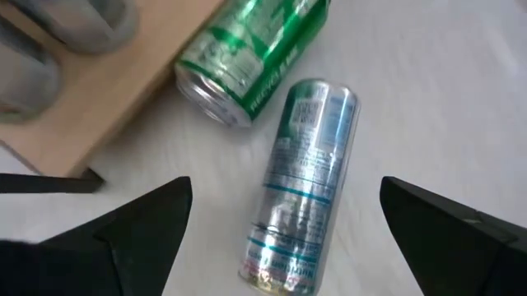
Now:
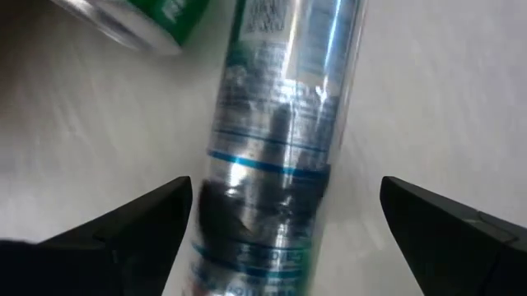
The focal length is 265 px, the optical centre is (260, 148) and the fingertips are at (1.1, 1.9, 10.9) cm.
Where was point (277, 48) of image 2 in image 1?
[310, 131]
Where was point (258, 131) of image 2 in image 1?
[297, 174]
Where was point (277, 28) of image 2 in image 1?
[311, 121]
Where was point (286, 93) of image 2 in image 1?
[314, 155]
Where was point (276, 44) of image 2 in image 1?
[309, 129]
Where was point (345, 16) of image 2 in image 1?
[346, 118]
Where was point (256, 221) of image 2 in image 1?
[293, 227]
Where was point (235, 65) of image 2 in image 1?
[284, 137]
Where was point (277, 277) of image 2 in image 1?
[303, 259]
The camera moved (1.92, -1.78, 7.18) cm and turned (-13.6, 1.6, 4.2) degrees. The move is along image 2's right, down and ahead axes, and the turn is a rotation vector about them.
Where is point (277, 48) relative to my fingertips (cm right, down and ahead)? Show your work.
Same point in image 1: (310, 131)
Lens distortion: small
Without the rotation = (310, 131) rotated by (13.6, -1.6, -4.2) degrees = (301, 62)
Disparity in x = 301 - 277 = 24 px
Pixels from centre = 301 - 260 = 41 px
Depth = (focal length * move right - pixels from centre * move ahead) / disparity = (265 * 1.92 - 41 * 7.18) / 24 = (508.8 - 294.38) / 24 = 214.42 / 24 = 8.9 cm
Right of the camera = (x - centre x) * depth / focal length = (277 - 260) * 8.9 / 265 = 0.6 cm
Down from the camera = (y - centre y) * depth / focal length = (48 - 148) * 8.9 / 265 = -3.4 cm
From the fingertips = (right, down, depth) - fingertips = (0.6, -3.4, 8.9) - (1.1, 1.9, 10.9) = (-0.5, -5.3, -2.0) cm
Between the fingers? no
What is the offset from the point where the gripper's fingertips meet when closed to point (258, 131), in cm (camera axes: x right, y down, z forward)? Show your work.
Same point in image 1: (297, 174)
Lens distortion: small
Without the rotation = (297, 174) rotated by (13.6, -1.6, -4.2) degrees = (289, 108)
Disparity in x = 289 - 258 = 31 px
Pixels from centre = 289 - 260 = 29 px
Depth = (focal length * move right - pixels from centre * move ahead) / disparity = (265 * 1.92 - 29 * 7.18) / 31 = (508.8 - 208.22) / 31 = 300.58 / 31 = 9.7 cm
Right of the camera = (x - centre x) * depth / focal length = (258 - 260) * 9.7 / 265 = -0.1 cm
Down from the camera = (y - centre y) * depth / focal length = (131 - 148) * 9.7 / 265 = -0.6 cm
From the fingertips = (right, down, depth) - fingertips = (-0.1, -0.6, 9.7) - (1.1, 1.9, 10.9) = (-1.2, -2.5, -1.2) cm
Between the fingers? no
